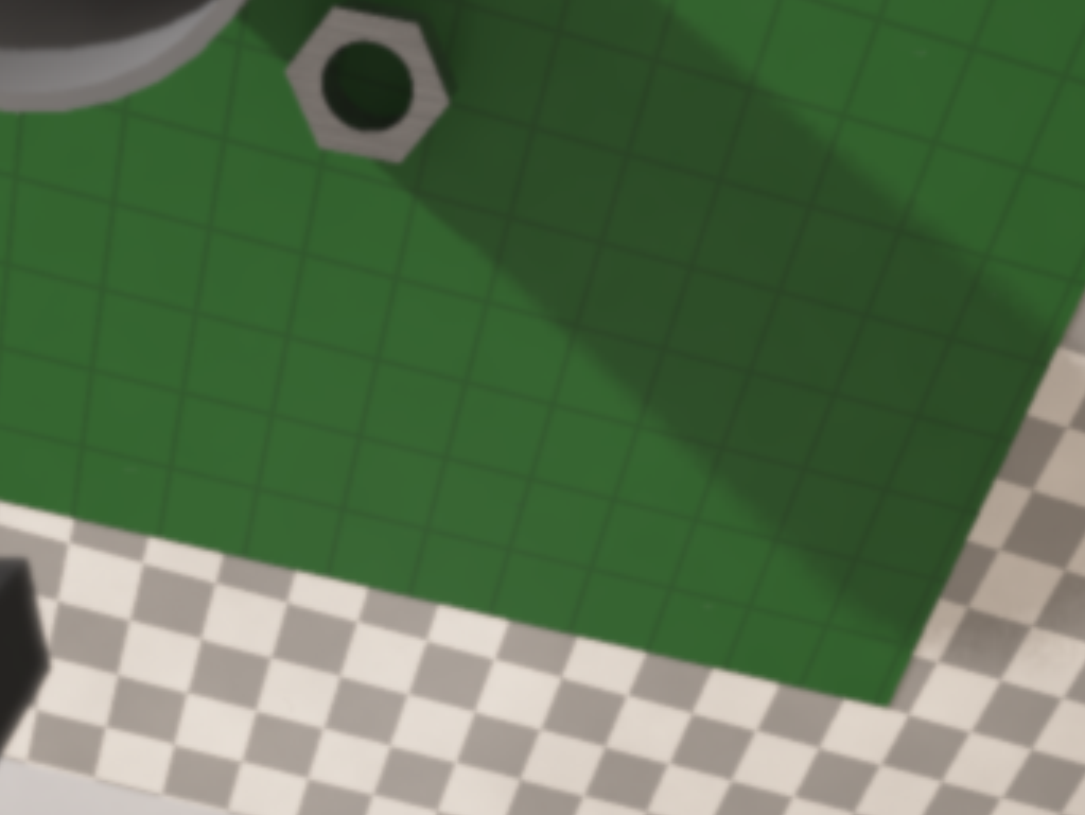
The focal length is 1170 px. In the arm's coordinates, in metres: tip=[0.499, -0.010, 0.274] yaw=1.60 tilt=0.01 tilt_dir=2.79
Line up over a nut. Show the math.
Nut: pixel (335, 103)
Spot straight below the gripper: (620, 56)
Error right in the image ≈ -0.066 m
Error up in the image ≈ -0.010 m
Image right, in the arm's axes = (cos(yaw), sin(yaw)) = (cos(1.60), sin(1.60)) = (-0.029, 1.000)
Image up, in the arm's axes = (-sin(yaw), cos(yaw)) = (-1.000, -0.029)
Move = error right × image right + error up × image up = -0.066 × (-0.029, 1.000) + (-0.010) × (-1.000, -0.029) = (0.012, -0.066) m
Goal = tip + move = (0.499, -0.010) + (0.012, -0.066) = (0.511, -0.076) m
Distance to move = √(0.012² + (-0.066)²) = 0.067 m
Lined up already (within 0.02 m)? 0.067 ≥ 0.02, so no
